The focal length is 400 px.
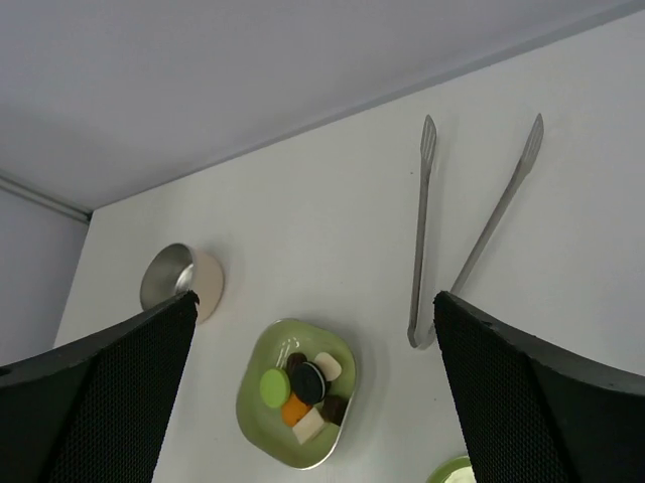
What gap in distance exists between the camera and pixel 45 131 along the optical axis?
0.673m

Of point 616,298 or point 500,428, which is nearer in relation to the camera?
point 500,428

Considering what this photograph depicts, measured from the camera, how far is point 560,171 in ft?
1.316

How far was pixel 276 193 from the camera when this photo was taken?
60.8cm

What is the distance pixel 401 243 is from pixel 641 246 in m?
0.224

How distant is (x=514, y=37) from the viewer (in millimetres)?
483

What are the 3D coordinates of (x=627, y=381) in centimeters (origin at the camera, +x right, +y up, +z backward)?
(5.7, -2.6, -7.4)

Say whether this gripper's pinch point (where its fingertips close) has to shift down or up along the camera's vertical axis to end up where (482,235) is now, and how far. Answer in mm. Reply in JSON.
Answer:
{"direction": "up", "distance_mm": 30}

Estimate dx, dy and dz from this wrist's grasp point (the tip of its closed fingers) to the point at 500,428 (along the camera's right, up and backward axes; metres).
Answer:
(0.048, -0.025, 0.053)

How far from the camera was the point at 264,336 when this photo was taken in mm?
474

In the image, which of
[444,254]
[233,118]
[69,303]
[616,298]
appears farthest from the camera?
[69,303]

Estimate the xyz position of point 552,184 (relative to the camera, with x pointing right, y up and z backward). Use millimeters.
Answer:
(236, 62, -401)

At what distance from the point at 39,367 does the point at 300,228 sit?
482mm

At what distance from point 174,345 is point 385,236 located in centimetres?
37.6

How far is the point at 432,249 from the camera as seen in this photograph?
44.3 cm

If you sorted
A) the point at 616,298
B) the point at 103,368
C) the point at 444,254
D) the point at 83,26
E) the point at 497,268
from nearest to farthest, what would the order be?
1. the point at 103,368
2. the point at 616,298
3. the point at 497,268
4. the point at 444,254
5. the point at 83,26

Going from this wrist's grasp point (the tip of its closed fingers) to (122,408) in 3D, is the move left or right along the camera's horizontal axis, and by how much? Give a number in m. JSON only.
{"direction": "left", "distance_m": 0.044}

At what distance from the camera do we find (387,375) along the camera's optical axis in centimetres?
41.6

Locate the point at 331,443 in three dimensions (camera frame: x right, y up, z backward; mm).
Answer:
(9, -203, -402)

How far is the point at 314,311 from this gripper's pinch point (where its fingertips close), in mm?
350

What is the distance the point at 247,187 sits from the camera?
650mm

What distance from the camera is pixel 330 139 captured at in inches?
23.29

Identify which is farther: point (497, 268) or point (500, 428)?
point (497, 268)

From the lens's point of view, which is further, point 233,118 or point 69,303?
point 69,303

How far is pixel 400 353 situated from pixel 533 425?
1.139 ft

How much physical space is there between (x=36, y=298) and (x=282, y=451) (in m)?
0.702

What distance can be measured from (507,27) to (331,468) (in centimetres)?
54.6
